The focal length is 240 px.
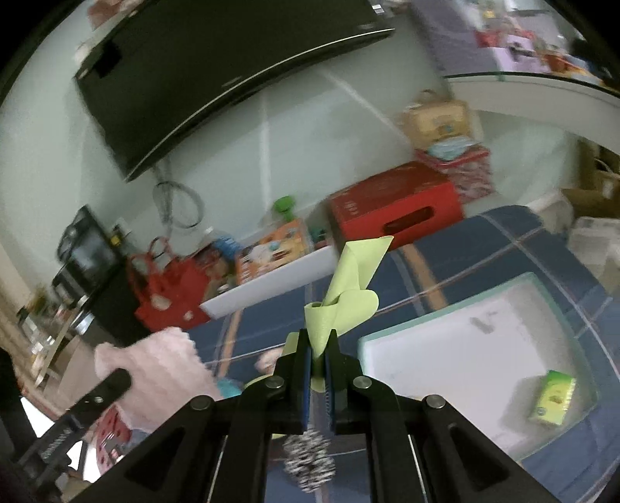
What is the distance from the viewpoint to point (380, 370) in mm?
308

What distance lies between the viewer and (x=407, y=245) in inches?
19.06

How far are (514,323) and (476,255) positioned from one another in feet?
0.530

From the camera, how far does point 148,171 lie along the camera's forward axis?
66.2 centimetres

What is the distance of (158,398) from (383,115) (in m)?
0.850

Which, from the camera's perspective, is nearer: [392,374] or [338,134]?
[392,374]

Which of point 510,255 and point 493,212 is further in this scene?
point 493,212

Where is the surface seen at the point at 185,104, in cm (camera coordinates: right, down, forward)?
(-33.2, -43.5, 43.5)

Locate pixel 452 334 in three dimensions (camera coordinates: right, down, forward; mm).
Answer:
(197, 88, 289)

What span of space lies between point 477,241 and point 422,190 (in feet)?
0.717

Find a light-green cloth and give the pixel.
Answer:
(349,286)

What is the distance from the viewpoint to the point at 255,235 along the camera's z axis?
849 millimetres

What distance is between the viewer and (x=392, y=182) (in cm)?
63.8

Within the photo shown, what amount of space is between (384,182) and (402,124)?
0.721 feet

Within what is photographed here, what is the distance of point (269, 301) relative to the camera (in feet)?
1.841

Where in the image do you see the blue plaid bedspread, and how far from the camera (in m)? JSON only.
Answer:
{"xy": [484, 247], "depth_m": 0.365}

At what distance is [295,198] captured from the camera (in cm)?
78.4

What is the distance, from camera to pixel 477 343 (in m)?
0.259

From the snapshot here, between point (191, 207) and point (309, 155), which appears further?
point (191, 207)
